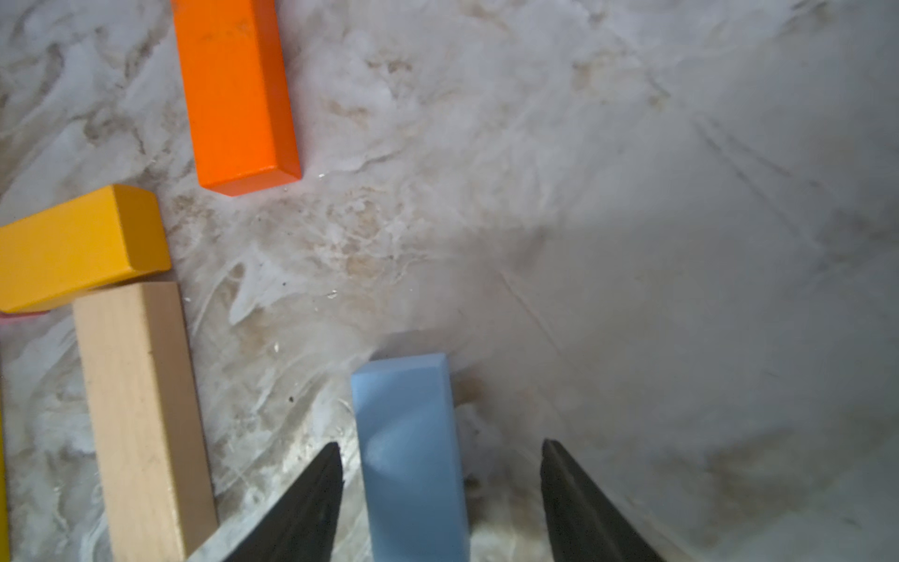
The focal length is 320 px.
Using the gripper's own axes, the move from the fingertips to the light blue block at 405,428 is 11 mm left, 11 mm up and 1 mm forward.
